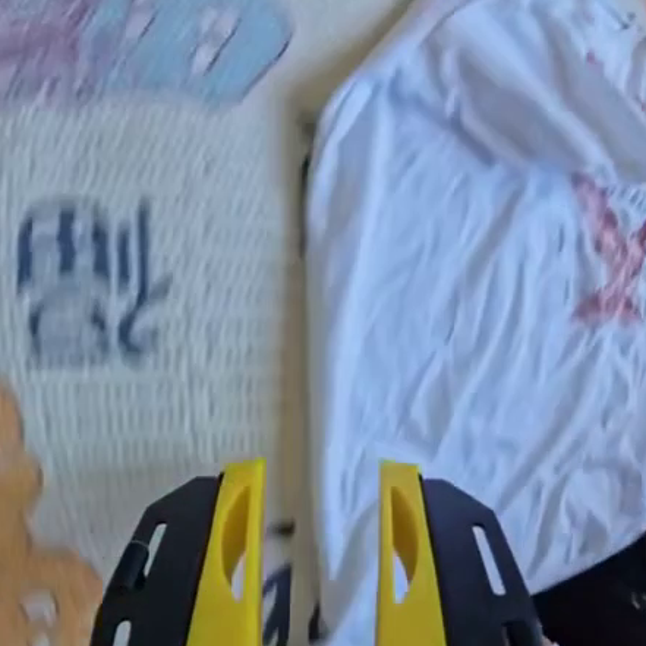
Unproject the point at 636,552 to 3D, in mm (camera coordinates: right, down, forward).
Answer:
(551, 345, 506)

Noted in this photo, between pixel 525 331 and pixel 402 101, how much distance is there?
147 mm

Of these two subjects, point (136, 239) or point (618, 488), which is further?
point (618, 488)

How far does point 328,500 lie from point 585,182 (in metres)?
0.28

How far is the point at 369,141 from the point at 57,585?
0.786 feet

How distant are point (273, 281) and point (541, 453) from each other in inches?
8.70

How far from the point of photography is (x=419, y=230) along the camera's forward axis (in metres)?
0.20

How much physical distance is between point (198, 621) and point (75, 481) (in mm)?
108

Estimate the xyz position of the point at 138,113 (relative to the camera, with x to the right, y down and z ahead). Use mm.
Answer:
(-69, -86, 147)

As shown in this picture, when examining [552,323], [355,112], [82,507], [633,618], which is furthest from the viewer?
[633,618]

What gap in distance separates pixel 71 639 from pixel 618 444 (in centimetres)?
44.3

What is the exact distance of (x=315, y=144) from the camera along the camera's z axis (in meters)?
0.18

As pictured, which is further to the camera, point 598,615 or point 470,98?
point 598,615

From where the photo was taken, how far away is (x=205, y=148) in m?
0.16

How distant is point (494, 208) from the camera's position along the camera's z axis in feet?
0.73

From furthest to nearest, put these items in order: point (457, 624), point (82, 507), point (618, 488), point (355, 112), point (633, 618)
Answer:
point (633, 618)
point (618, 488)
point (355, 112)
point (82, 507)
point (457, 624)

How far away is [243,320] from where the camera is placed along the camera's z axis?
167mm

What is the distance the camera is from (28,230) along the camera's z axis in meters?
0.13

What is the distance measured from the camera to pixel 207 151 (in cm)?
15.9

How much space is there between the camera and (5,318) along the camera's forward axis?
12.7 cm

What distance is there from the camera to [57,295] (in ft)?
0.45

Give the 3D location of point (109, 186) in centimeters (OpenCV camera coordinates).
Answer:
(-7.8, -5.5, 14.3)

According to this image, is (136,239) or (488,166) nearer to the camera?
(136,239)
